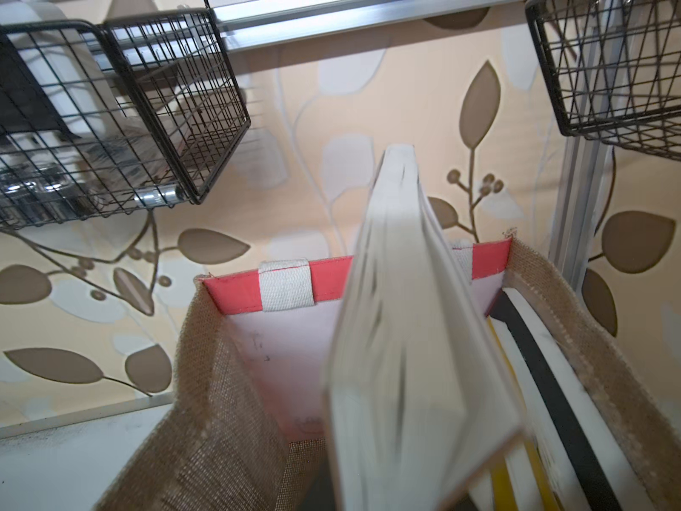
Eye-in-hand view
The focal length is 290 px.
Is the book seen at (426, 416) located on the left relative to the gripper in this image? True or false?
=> false
